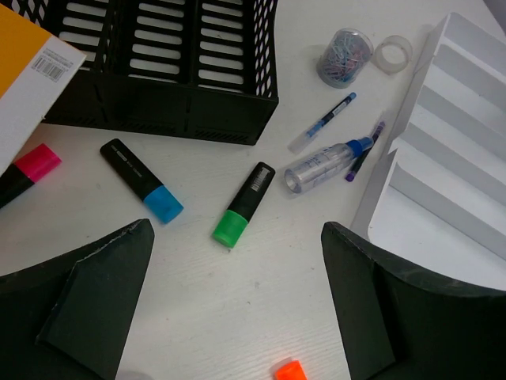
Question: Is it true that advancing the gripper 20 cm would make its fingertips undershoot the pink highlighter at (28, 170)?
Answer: No

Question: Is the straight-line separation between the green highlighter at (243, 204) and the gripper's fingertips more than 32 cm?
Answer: No

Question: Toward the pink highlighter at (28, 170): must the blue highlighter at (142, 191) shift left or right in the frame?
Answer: left

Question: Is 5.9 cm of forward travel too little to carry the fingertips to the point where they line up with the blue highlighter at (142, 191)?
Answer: Yes

